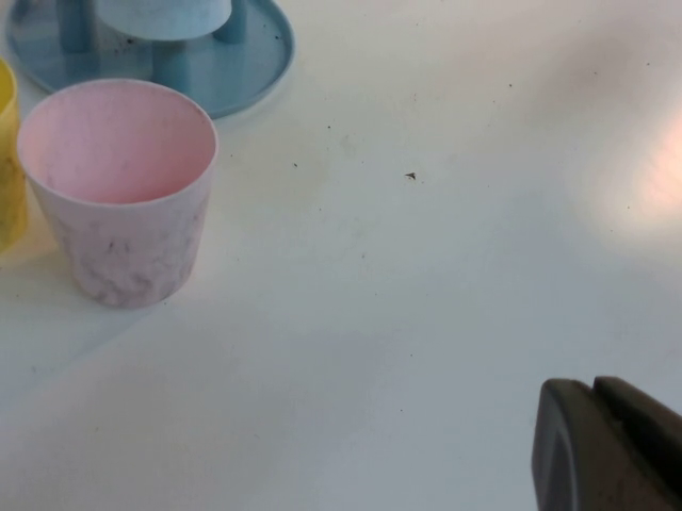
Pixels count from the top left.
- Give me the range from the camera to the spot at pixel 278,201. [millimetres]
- about 387 mm
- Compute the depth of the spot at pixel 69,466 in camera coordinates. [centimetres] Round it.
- about 27 cm
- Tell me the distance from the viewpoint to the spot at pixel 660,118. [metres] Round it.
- about 0.52 m
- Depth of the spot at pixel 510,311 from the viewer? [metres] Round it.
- about 0.37 m
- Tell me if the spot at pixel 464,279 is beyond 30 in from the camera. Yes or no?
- no
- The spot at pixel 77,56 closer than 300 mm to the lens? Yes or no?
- no
